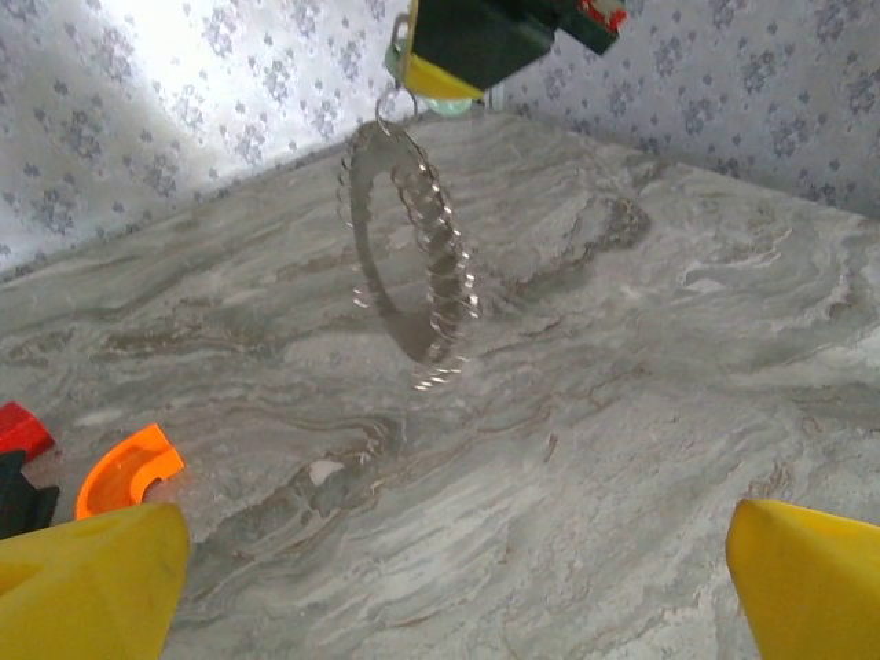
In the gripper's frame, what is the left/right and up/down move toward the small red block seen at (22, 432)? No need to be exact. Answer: left: 282mm / down: 139mm
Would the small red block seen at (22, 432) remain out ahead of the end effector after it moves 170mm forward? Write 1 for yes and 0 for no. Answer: 1
